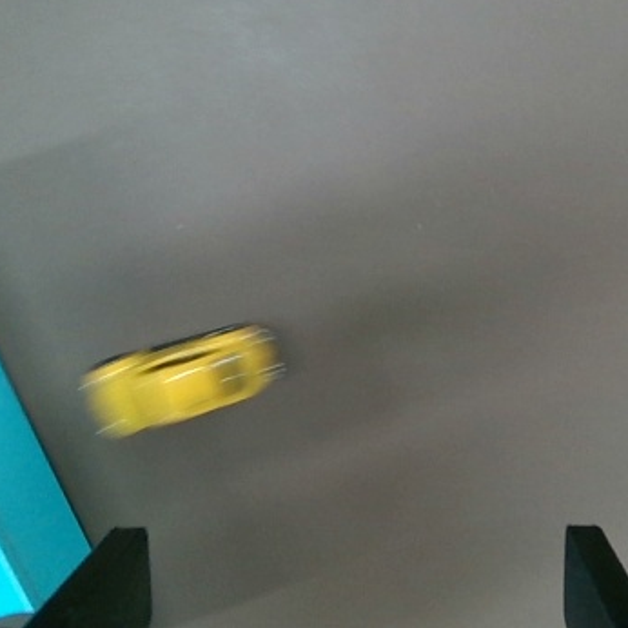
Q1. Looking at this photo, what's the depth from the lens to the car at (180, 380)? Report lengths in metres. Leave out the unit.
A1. 0.40

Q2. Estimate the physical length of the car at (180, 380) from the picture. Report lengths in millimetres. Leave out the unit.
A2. 123

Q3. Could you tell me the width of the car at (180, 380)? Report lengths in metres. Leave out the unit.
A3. 0.05

